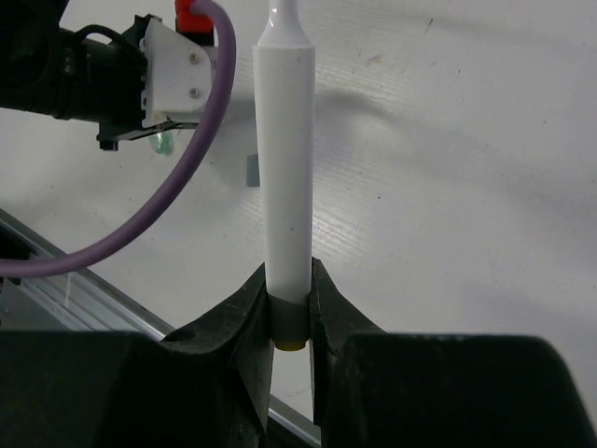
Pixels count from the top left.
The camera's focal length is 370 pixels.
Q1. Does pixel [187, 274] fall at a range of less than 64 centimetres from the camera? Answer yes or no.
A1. yes

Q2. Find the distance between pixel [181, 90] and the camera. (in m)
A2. Around 0.221 metres.

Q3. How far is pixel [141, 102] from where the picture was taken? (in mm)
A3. It's roughly 258 millimetres from the lens.

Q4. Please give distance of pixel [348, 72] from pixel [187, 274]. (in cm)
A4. About 27.7 centimetres, straight-line.

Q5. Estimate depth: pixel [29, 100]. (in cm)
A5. Depth: 22.4 centimetres.

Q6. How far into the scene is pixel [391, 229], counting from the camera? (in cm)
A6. Approximately 30.7 centimetres.

